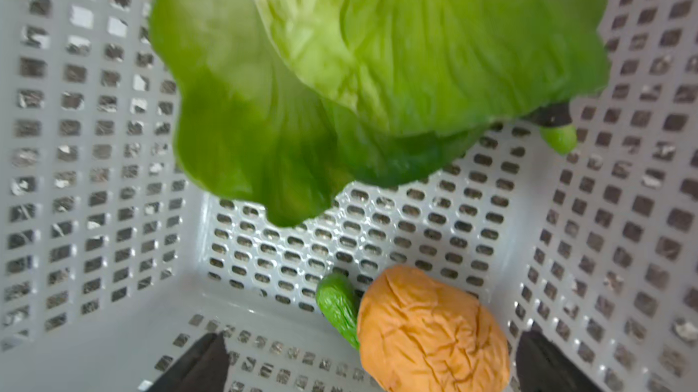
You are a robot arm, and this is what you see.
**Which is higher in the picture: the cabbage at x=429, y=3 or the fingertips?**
the cabbage at x=429, y=3

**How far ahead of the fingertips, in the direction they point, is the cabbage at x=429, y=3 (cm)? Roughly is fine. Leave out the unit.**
4

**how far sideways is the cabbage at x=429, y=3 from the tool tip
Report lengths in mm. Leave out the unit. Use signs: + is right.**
19

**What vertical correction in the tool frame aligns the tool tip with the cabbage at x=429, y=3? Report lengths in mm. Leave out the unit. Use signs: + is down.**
-81

